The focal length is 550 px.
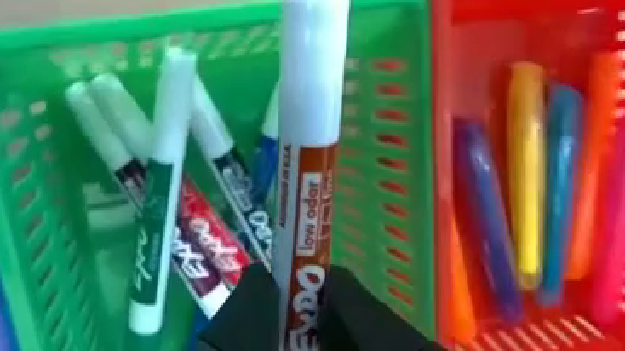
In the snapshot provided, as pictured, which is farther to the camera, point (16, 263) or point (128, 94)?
point (128, 94)

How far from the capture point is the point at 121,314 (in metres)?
0.182

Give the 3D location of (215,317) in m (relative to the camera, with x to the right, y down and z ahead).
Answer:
(-0.014, 0.021, 0.080)

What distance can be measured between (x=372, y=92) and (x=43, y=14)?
0.338 ft

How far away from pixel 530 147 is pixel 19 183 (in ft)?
0.561

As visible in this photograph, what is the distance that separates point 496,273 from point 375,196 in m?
0.073

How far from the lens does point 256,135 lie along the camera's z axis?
0.186m

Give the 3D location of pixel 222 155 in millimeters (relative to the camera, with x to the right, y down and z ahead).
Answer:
(-27, -6, 161)

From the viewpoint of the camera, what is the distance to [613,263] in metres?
0.221

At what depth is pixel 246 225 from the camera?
172 mm

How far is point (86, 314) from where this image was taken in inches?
6.50

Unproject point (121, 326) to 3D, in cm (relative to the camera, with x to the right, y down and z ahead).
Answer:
(-6.6, 5.2, 18.3)

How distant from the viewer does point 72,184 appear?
0.553 ft

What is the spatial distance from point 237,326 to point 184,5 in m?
0.128

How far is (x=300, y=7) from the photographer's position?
0.261 ft

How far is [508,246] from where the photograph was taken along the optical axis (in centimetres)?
21.7

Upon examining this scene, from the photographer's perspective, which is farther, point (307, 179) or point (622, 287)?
point (622, 287)

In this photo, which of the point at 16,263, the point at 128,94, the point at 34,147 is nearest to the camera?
the point at 16,263

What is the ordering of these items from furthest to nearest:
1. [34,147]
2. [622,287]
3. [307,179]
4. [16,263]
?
1. [622,287]
2. [34,147]
3. [16,263]
4. [307,179]

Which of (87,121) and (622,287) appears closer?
(87,121)

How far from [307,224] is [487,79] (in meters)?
0.140

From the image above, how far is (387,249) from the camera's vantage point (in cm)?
17.5
